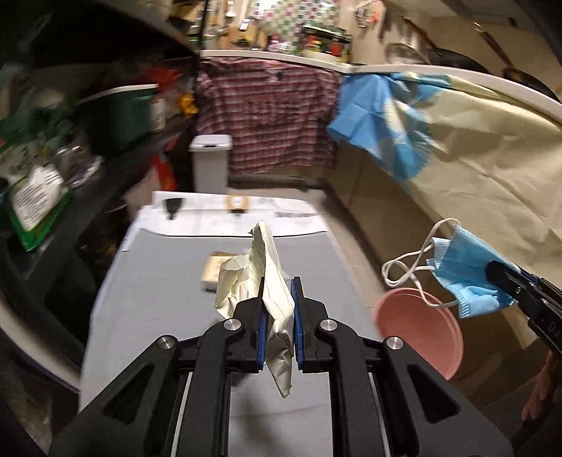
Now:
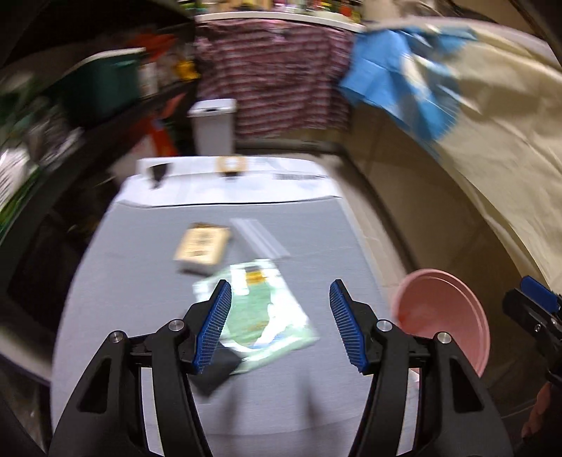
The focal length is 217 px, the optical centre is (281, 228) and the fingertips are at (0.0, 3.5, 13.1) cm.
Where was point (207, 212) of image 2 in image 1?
[220, 243]
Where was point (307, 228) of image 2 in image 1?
[304, 258]
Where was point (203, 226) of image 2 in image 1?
[221, 254]
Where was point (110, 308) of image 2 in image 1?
[140, 321]
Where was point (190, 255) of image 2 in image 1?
[214, 276]
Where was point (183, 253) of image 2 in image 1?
[208, 275]
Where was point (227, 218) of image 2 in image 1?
[239, 249]
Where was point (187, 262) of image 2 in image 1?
[211, 283]
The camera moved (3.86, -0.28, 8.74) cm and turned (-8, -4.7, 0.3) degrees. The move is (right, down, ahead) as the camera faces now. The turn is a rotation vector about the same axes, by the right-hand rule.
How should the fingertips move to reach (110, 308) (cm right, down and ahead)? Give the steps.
Same point in image 1: (140, 321)
Lens distortion: too large to triangulate
Depth by eye ~ 20.4 cm
Right of the camera ~ -22.5 cm
Down from the camera ~ 10.6 cm
From the fingertips = (right, down, depth) - fingertips = (-22.5, 10.6, 20.4) - (0.0, 3.5, 13.1) = (-22.5, 7.1, 7.3) cm
Would closing now pinch that exact spot? no
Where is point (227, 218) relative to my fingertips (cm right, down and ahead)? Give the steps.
Same point in image 1: (239, 249)
Lens distortion: small
With the camera's turn undone = (239, 249) rotated by (8, 4.7, -0.3) degrees = (257, 219)
Shift in x = 257 - 227 = 30 px
Pixels from centre = 257 - 281 = -24 px
Depth = (focal length * move right - pixels from centre * move ahead) / shift = (217 * 3.86 - (-24) * 8.74) / 30 = (837.62 - (-209.76)) / 30 = 1047.38 / 30 = 34.9 cm
Right of the camera ~ -8.9 cm
Down from the camera ~ -1.7 cm
From the fingertips = (right, down, depth) - fingertips = (-8.9, -1.7, 34.9) - (0.0, 3.5, 13.1) = (-8.9, -5.2, 21.8) cm
Would closing now pinch that exact spot? no
